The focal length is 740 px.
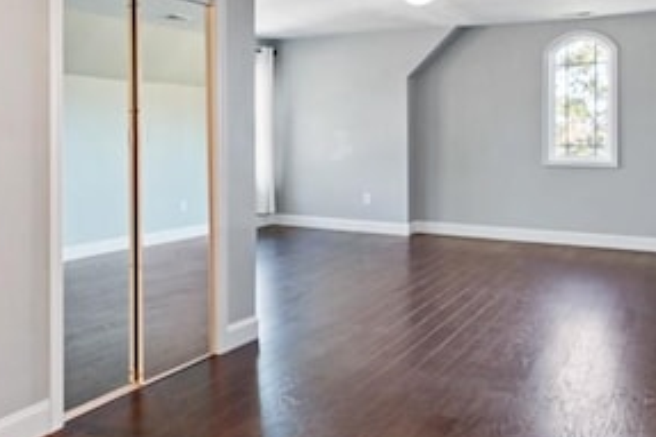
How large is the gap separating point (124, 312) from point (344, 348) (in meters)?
1.29

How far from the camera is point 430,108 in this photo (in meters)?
9.13

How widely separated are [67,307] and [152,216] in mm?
639

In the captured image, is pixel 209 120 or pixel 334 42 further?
pixel 334 42

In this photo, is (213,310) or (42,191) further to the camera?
(213,310)

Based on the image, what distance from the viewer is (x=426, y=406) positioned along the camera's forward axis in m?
3.49

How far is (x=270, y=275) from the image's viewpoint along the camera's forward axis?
21.1 feet

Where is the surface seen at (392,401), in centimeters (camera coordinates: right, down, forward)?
(27, 83, 352)

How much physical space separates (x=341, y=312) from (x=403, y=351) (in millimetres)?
937

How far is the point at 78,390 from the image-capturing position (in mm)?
3271

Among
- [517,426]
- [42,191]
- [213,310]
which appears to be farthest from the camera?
[213,310]

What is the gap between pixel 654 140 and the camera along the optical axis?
818 centimetres

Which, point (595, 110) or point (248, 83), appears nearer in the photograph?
point (248, 83)

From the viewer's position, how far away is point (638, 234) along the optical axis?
8309mm

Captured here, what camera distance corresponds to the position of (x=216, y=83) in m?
3.87

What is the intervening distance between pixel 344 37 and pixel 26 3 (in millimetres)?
6716

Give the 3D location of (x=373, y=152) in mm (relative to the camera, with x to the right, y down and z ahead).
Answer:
(499, -798, 9090)

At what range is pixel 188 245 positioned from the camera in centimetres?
384

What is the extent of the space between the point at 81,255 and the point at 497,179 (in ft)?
20.9

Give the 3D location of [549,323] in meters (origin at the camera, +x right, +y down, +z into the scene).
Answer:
(1.36, 0.66, 5.10)

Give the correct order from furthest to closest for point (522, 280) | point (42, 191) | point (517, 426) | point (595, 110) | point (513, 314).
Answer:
point (595, 110), point (522, 280), point (513, 314), point (517, 426), point (42, 191)

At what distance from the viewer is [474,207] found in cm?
901

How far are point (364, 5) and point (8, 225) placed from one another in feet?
16.5
